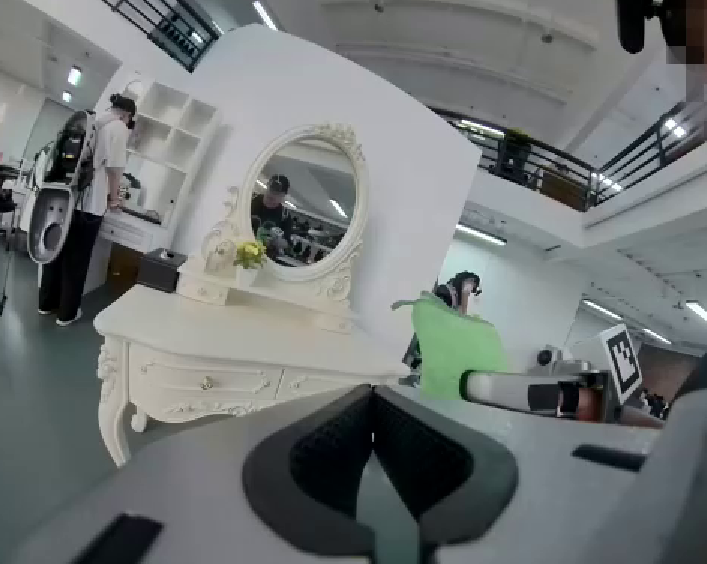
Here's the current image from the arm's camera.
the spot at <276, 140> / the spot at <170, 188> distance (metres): 1.68
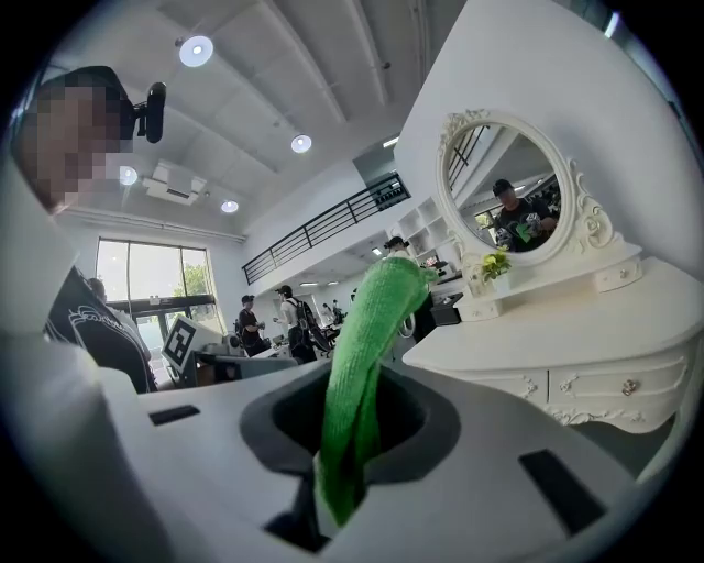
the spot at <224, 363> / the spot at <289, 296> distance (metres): 2.32
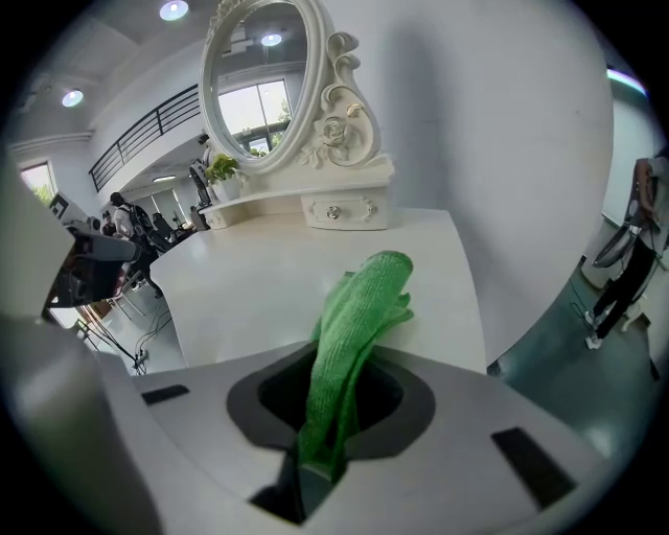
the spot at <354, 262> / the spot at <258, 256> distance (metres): 0.18
